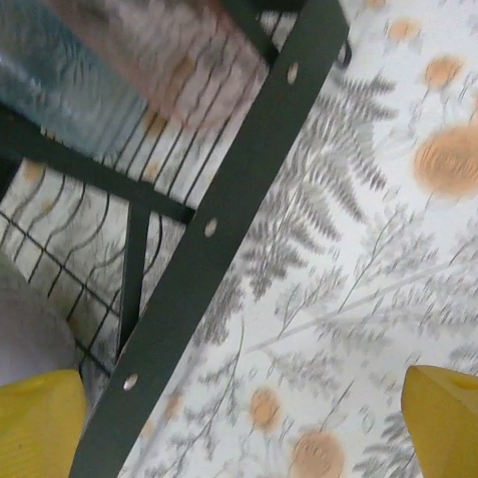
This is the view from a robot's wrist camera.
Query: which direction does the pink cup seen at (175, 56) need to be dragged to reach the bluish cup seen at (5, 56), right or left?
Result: left
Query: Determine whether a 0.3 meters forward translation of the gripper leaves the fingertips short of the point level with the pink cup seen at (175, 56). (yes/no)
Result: no
